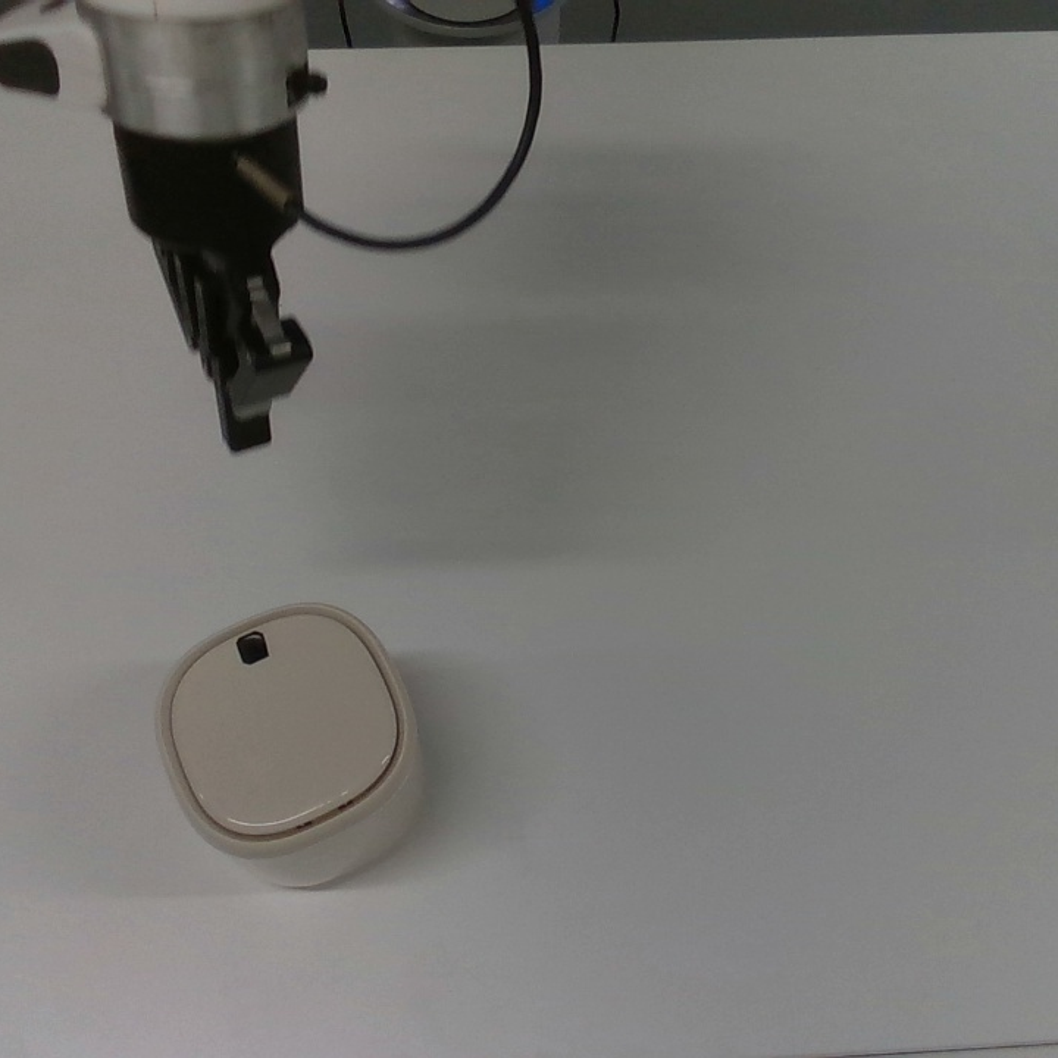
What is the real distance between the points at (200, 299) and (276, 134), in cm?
8.2
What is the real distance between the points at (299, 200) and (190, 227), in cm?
5.1
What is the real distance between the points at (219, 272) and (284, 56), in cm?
10.1
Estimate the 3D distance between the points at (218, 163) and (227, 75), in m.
0.039
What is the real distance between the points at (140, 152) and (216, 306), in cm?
7.9
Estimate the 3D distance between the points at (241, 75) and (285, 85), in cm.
2.3
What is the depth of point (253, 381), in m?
0.574
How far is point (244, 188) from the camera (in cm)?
53.5
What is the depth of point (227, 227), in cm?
54.2
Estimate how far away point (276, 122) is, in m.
0.550
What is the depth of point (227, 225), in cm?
54.2
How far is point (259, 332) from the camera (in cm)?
56.8
